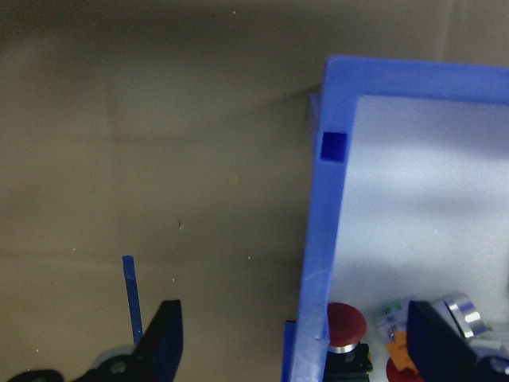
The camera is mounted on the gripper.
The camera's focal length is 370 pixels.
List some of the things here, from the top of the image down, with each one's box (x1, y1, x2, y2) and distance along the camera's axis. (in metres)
blue plastic bin: [282, 57, 509, 382]; 0.146 m
blue tape strip: [122, 255, 142, 345]; 0.321 m
silver metal cylinder: [444, 294, 488, 338]; 0.239 m
red push button: [328, 303, 367, 353]; 0.249 m
orange plastic part: [385, 331, 418, 372]; 0.243 m

